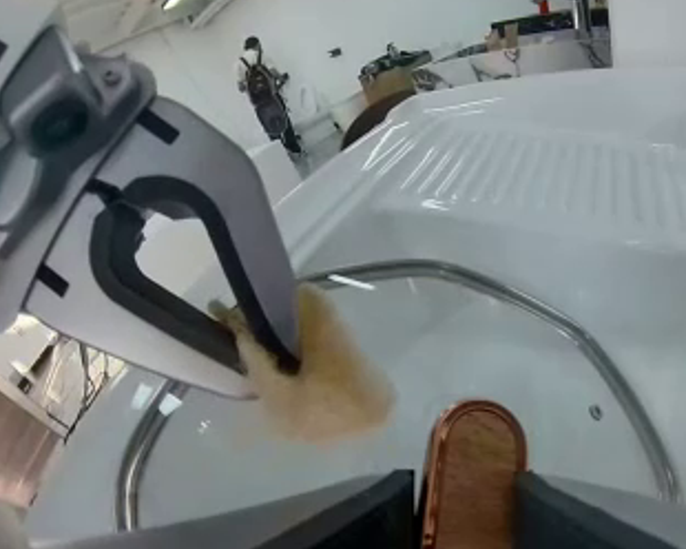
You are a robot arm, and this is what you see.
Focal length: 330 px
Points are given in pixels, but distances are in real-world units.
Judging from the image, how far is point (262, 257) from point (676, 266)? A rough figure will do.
distance from point (262, 257) to point (676, 266) is roughly 25 cm
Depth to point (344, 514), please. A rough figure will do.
The camera sees point (344, 514) at a depth of 7 cm.
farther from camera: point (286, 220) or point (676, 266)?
Looking at point (286, 220) and point (676, 266), the one further back is point (286, 220).
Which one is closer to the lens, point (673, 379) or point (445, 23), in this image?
Of point (673, 379) and point (445, 23), the lower depth value goes to point (673, 379).
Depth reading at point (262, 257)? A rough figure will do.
Relative to the camera, point (262, 257) sits at a depth of 13 cm.
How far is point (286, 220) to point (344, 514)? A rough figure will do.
The Euclidean distance from point (286, 220) to point (344, 514) measures 24 cm.
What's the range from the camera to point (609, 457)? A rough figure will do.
The z-distance from the camera to point (609, 457) is 15 cm.
